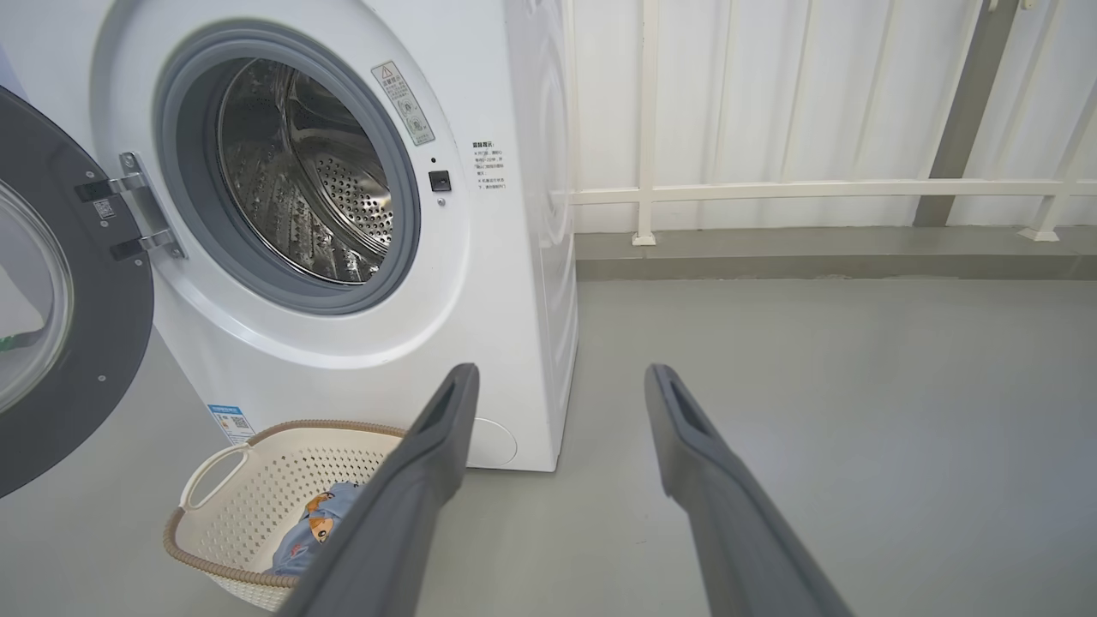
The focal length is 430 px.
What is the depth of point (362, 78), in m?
0.42
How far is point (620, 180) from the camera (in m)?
1.24
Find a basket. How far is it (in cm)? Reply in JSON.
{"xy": [306, 455], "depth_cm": 62.9}
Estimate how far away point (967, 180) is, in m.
1.04
